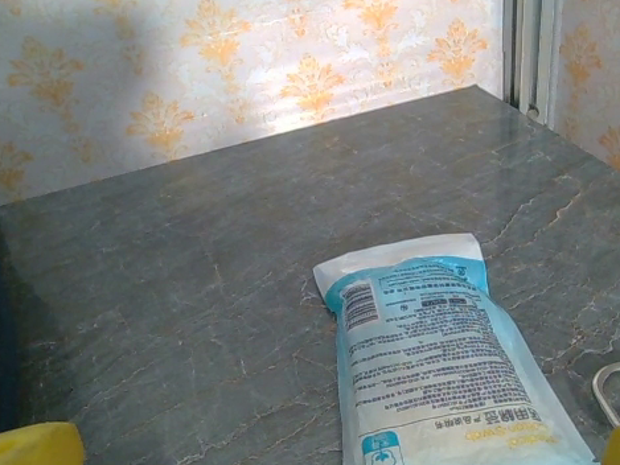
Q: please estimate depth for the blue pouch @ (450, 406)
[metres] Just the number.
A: 0.20
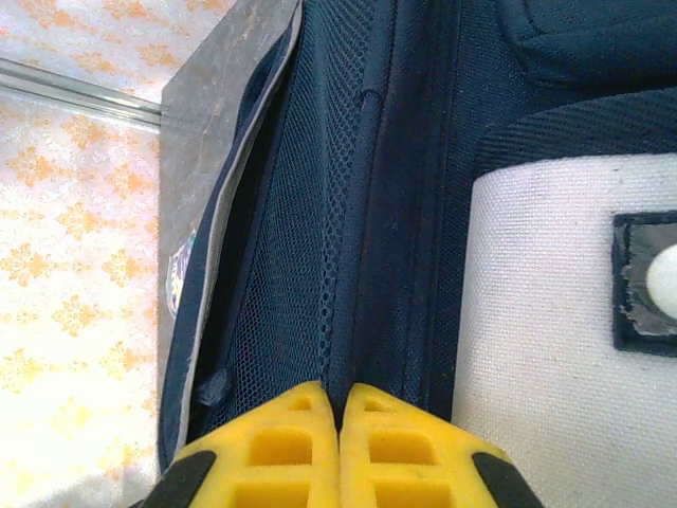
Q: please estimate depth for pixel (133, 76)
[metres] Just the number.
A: 0.61
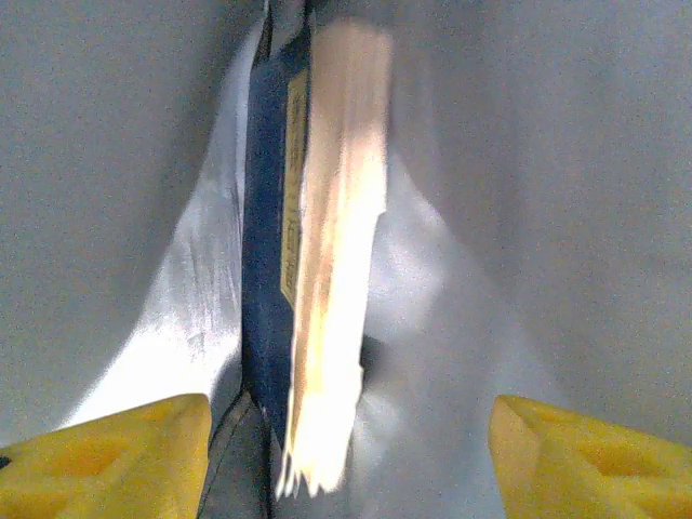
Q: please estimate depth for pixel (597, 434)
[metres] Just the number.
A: 0.07
